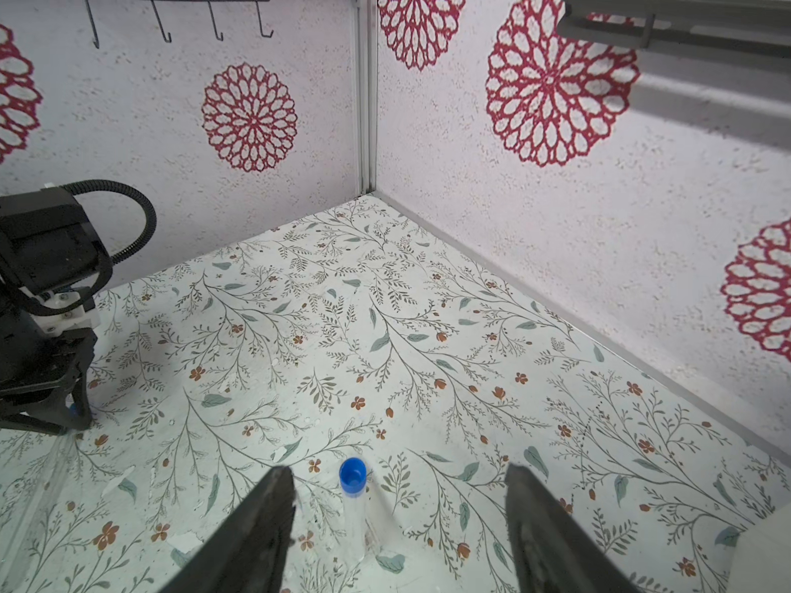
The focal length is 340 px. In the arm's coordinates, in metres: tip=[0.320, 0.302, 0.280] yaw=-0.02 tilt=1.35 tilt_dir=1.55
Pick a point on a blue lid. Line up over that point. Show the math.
Blue lid: pixel (354, 467)
Spot straight below the gripper: below the picture
Offset right in the picture ~ -0.022 m
Offset up in the picture ~ 0.050 m
Picture right, in the arm's axes = (cos(yaw), sin(yaw)) = (cos(-0.02), sin(-0.02)) = (1.000, -0.020)
Picture up, in the arm's axes = (-sin(yaw), cos(yaw)) = (0.020, 1.000)
Move = offset right * picture right + offset up * picture up = -0.022 * (1.000, -0.020) + 0.050 * (0.020, 1.000) = (-0.021, 0.050) m
New position = tip + move = (0.320, 0.302) + (-0.021, 0.050) = (0.299, 0.352) m
Distance to move = sqrt((-0.021)**2 + 0.050**2) = 0.054 m
Lined up to begin with (within 0.02 m)? 0.054 >= 0.02, so no
